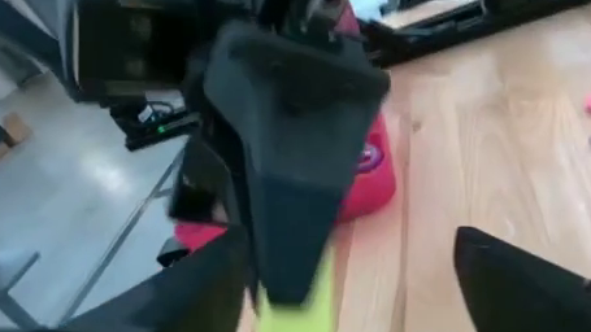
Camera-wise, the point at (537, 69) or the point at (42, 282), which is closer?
The point at (537, 69) is closer.

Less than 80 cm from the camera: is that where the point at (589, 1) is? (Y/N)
Y

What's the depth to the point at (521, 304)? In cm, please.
Close to 8 cm.

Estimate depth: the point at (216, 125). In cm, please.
About 16 cm from the camera.

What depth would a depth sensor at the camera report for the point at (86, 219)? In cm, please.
276 cm from the camera.

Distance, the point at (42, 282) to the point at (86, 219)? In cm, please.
Approximately 49 cm.

